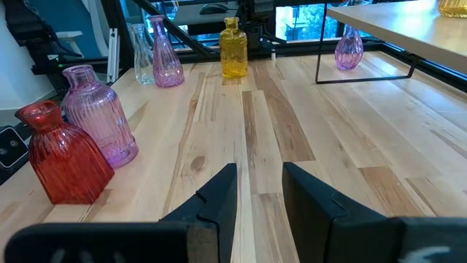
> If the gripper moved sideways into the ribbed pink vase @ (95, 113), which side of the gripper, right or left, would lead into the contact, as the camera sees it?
left
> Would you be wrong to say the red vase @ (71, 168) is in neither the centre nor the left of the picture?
yes
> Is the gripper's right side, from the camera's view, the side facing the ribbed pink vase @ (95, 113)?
no
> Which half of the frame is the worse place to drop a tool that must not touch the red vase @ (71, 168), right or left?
left
